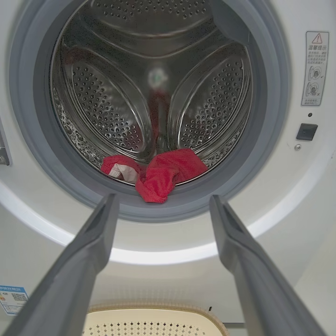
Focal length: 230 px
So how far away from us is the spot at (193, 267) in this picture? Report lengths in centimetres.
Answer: about 35.6 centimetres
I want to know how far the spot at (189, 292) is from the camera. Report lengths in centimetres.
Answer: about 40.0 centimetres
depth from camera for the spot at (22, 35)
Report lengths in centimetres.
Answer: about 22.7 centimetres
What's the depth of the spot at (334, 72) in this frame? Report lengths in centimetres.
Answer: about 22.1 centimetres
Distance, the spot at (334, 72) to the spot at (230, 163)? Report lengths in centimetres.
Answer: about 13.7 centimetres
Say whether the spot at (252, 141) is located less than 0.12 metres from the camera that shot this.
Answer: no
